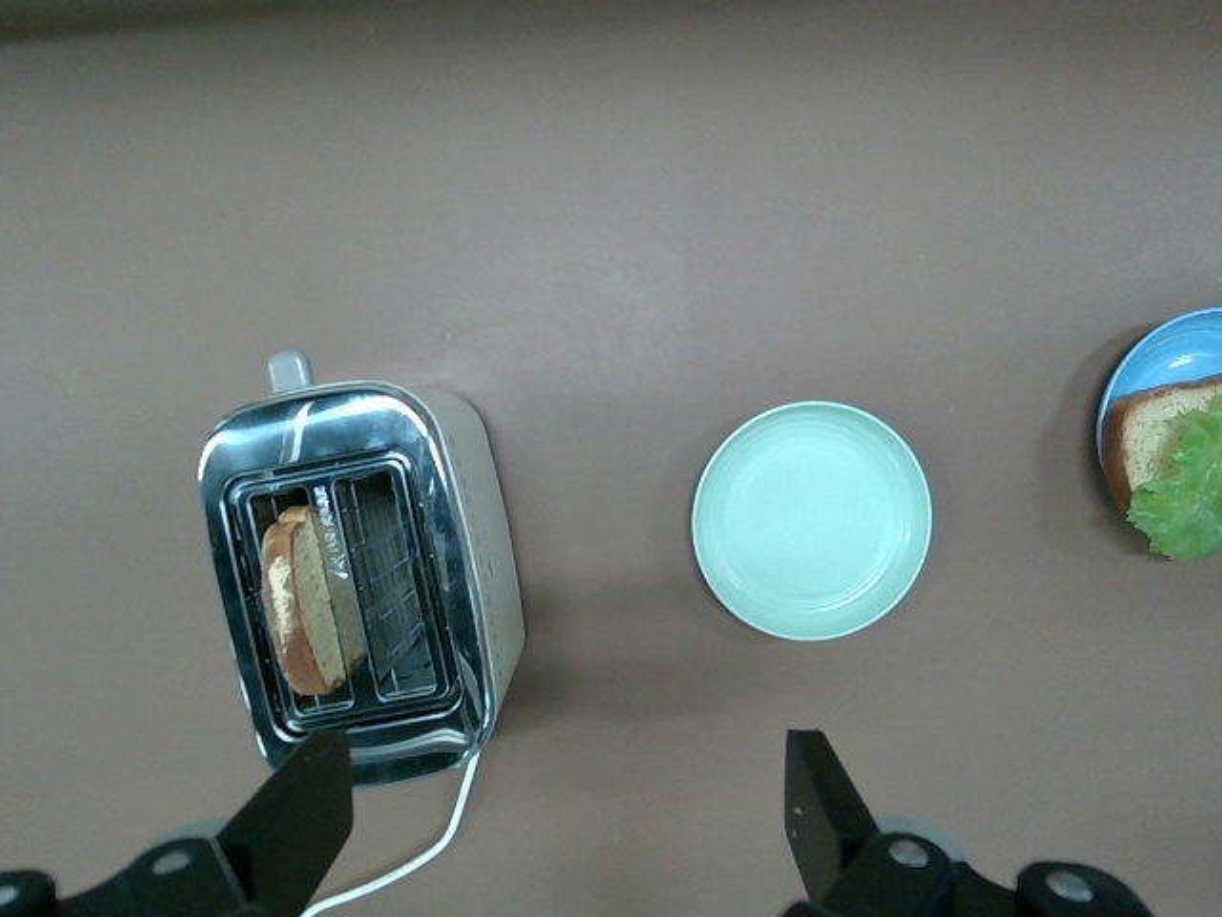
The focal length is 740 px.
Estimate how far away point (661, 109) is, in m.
0.60
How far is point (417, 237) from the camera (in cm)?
60.7
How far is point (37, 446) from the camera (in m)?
0.62
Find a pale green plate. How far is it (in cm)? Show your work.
Location: (814, 520)
Edges: (692, 521), (932, 521)
Span in pixels = 932 - 692 = 240 px
True span ≈ 19.9 cm
Distance from the camera = focal length × true span / span in pixels = 740 × 19.9 / 240 = 61.4 cm
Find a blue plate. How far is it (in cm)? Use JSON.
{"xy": [1167, 354], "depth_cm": 61.0}
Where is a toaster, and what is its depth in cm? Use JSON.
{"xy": [447, 574], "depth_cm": 44.8}
